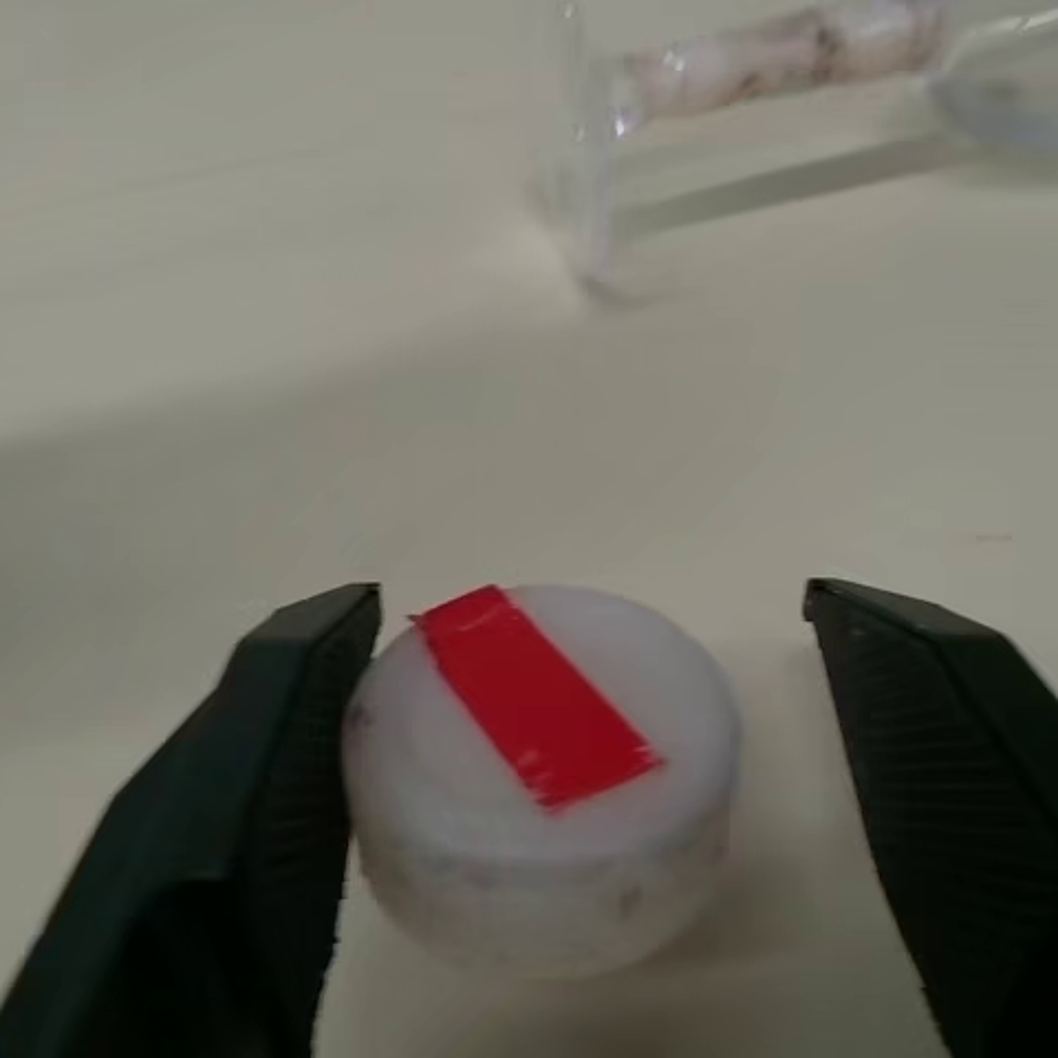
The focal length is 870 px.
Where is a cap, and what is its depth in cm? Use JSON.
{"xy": [541, 774], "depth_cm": 7.4}
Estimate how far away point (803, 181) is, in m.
0.204
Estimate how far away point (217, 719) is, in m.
0.072
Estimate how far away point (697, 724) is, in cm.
8.0
